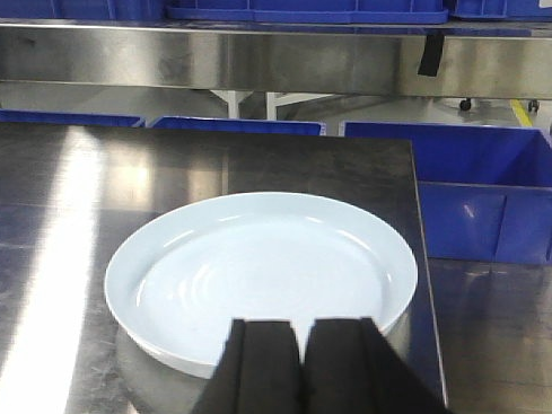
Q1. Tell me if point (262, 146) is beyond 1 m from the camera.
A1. No

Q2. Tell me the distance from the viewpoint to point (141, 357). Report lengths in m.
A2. It's 0.295 m away.

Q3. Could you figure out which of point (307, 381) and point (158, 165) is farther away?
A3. Point (158, 165) is deeper.

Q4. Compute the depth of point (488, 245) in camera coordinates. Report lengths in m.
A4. Its depth is about 0.920 m.

